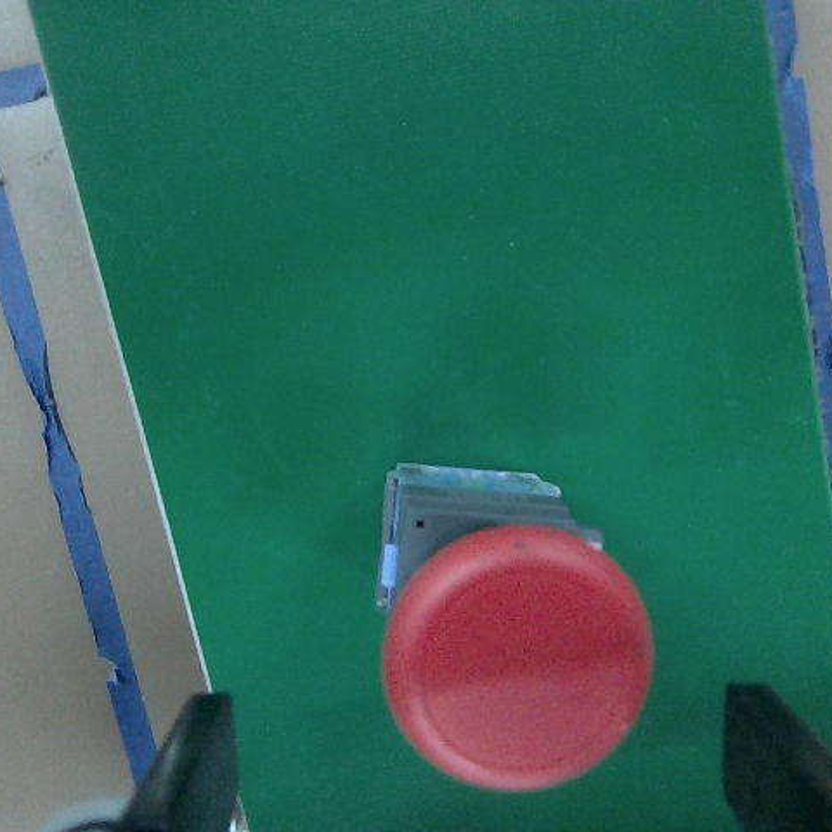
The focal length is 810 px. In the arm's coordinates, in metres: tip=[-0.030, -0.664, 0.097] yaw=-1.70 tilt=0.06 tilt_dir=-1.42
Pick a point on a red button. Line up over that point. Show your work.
Red button: at (517, 642)
Going straight down, the gripper lands at: (473, 706)
Error right in the image ≈ 0.004 m
Error up in the image ≈ 0.023 m
Image right, in the arm's axes = (cos(yaw), sin(yaw)) = (cos(-1.70), sin(-1.70)) = (-0.129, -0.992)
Image up, in the arm's axes = (-sin(yaw), cos(yaw)) = (0.992, -0.129)
Move = error right × image right + error up × image up = 0.004 × (-0.129, -0.992) + 0.023 × (0.992, -0.129) = (0.022, -0.007) m
Goal = tip + move = (-0.030, -0.664) + (0.022, -0.007) = (-0.008, -0.671) m
Length of the move = √(0.022² + (-0.007)²) = 0.023 m
Lined up already (within 0.02 m)? 0.023 ≥ 0.02, so no
